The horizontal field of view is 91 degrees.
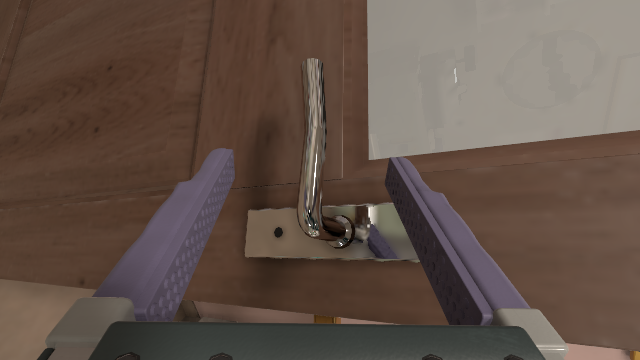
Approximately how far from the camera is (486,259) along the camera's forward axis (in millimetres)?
97

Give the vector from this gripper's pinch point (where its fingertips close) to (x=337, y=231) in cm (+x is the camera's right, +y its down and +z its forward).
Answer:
(1.6, 4.2, 4.9)

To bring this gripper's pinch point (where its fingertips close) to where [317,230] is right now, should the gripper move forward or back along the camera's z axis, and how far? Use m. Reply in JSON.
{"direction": "forward", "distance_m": 0.027}

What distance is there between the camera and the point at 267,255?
263mm

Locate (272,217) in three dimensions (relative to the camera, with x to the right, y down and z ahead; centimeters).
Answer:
(-4.1, 3.2, 27.0)

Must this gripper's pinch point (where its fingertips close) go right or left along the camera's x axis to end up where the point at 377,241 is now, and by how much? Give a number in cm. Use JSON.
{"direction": "right", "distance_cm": 4.6}

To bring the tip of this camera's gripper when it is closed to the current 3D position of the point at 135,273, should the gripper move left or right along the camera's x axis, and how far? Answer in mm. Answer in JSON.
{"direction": "left", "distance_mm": 43}

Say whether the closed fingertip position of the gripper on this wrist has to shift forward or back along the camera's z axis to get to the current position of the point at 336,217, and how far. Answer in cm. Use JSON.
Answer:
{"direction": "forward", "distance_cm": 6.9}

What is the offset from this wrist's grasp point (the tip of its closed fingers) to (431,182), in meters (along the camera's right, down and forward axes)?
(0.084, 0.009, 0.056)

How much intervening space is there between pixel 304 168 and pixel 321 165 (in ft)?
0.036

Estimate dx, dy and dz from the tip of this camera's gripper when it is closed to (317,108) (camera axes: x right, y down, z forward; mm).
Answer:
(3, -40, 38)

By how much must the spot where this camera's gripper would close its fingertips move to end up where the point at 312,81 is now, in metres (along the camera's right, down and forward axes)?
(-0.001, -0.060, 0.046)

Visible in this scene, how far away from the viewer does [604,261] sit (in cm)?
17.4

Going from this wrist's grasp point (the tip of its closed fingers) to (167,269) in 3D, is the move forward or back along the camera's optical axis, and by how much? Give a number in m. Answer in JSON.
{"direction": "back", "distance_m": 0.083}

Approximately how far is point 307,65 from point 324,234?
117mm

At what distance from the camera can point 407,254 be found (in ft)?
0.706

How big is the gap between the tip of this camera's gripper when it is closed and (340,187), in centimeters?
9.0

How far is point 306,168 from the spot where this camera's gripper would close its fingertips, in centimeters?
2.8

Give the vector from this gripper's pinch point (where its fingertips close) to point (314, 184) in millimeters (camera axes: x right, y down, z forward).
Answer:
(1, 10, 25)
